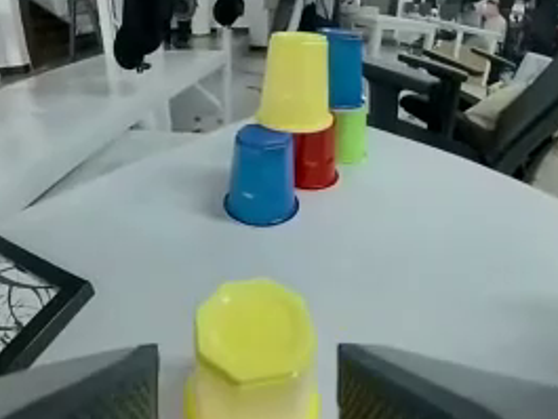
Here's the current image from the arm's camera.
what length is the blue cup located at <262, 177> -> 8.9 cm
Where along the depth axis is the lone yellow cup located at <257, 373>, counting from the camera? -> 10.1 cm
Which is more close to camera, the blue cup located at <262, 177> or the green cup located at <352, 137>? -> the blue cup
